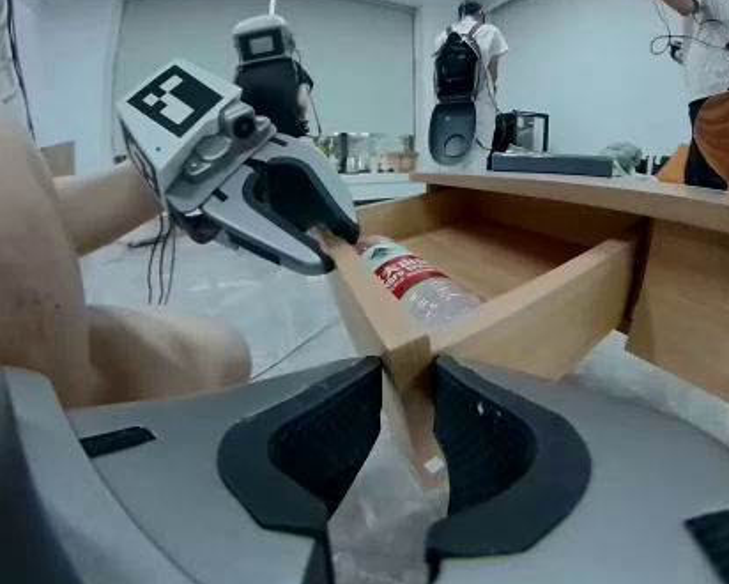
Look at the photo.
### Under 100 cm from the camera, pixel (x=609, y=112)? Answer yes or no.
No

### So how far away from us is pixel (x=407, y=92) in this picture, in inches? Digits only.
103.3

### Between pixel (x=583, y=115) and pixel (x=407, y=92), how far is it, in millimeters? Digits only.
2031

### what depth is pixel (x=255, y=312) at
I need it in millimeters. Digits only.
960

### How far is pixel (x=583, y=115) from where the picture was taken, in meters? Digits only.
1.609

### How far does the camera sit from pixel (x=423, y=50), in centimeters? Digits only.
227.6

